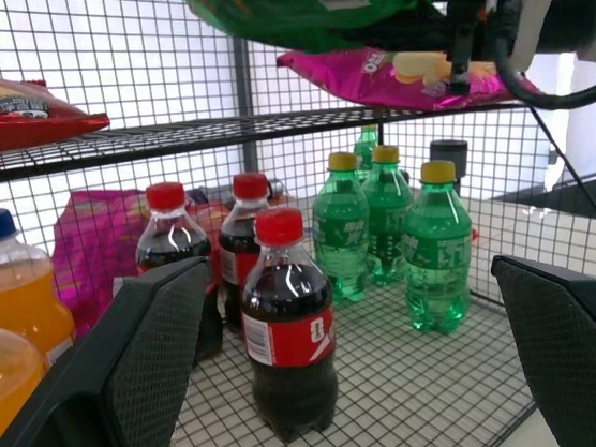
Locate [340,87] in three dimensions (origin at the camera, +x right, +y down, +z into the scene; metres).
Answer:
(0.034, -0.111, 0.342)

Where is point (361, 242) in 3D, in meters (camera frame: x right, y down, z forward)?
(0.066, 0.020, 0.435)

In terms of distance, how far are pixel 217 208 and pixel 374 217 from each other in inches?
8.76

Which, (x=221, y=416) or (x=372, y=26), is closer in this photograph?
(x=372, y=26)

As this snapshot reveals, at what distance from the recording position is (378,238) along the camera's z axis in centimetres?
46.6

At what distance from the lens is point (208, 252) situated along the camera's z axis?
0.355 m

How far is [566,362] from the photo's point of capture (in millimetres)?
72

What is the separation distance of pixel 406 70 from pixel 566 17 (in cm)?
11.8

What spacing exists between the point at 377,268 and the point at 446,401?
19.1 centimetres

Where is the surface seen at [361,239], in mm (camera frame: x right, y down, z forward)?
(66, 17, 434)

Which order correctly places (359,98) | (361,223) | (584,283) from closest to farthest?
(584,283) < (359,98) < (361,223)

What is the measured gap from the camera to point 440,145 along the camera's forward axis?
0.723 metres

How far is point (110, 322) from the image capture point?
69 mm

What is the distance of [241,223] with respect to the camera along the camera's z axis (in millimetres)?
366

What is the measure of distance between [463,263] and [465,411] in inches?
5.03

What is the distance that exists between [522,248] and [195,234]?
433mm

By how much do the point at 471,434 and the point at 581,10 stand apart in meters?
0.260

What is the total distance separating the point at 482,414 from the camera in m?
0.293

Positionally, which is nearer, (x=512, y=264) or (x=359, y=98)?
(x=512, y=264)

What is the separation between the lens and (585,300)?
0.229 feet

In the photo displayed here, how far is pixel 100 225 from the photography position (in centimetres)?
45.4

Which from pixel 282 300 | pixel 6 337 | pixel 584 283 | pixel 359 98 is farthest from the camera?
pixel 359 98

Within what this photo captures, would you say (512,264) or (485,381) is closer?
(512,264)
